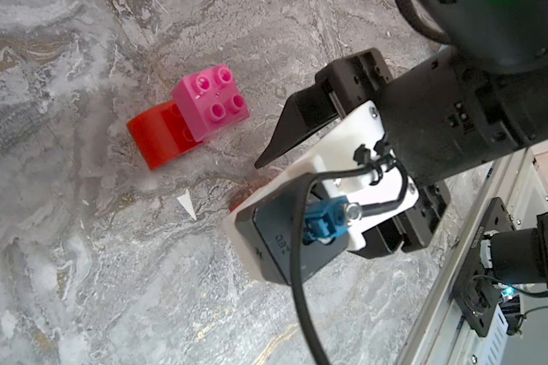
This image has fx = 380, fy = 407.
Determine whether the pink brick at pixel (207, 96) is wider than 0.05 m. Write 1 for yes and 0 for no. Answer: 0
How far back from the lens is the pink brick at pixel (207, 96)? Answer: 0.215 m
